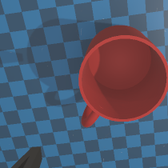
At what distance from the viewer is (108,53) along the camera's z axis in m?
0.297

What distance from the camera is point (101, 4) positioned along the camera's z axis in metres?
0.282

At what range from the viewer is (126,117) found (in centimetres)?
23.6

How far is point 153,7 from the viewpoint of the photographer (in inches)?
10.90

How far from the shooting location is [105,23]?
0.948 feet

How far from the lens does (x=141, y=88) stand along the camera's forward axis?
11.25 inches

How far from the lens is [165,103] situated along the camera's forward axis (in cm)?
31.6

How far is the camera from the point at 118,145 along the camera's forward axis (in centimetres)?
34.7

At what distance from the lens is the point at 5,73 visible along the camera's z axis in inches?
12.78
